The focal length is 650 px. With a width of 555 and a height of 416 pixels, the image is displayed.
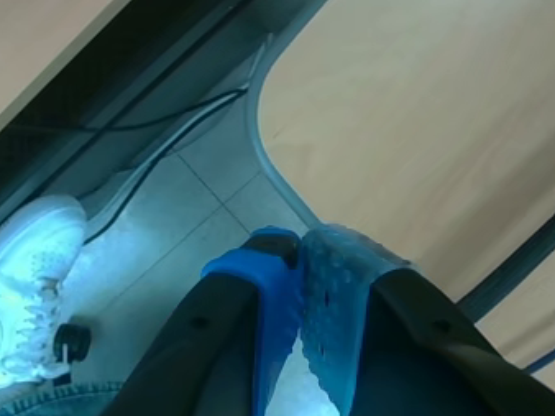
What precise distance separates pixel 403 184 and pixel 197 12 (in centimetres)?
25.8

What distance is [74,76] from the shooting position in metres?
0.531

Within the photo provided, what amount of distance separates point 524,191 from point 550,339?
0.092 m

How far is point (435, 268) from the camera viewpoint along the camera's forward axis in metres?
0.385

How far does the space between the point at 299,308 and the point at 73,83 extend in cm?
46.3

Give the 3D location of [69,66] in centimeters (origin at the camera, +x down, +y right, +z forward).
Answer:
(-11.6, -17.1, 52.5)

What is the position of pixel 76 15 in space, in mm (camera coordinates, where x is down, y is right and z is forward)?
(-117, -123, 390)

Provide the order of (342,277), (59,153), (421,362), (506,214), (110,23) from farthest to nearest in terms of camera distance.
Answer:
(59,153)
(110,23)
(506,214)
(342,277)
(421,362)

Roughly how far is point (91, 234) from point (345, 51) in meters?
0.923

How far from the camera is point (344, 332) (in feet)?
0.364

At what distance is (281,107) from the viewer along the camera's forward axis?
0.374 metres

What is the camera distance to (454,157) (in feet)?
1.231

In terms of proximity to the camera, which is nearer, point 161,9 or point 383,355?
point 383,355

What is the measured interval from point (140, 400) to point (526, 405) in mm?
44

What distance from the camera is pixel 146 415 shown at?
0.233 ft

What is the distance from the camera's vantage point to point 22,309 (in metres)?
0.638

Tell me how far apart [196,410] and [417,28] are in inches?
12.91

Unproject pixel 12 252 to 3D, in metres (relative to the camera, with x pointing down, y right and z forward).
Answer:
(0.045, -0.268, 0.636)

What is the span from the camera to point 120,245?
47.08 inches

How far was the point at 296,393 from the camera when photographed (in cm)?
123.4

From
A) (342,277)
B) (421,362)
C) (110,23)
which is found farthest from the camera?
(110,23)

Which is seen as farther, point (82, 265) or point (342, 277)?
point (82, 265)

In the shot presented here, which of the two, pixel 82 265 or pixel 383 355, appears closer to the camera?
pixel 383 355
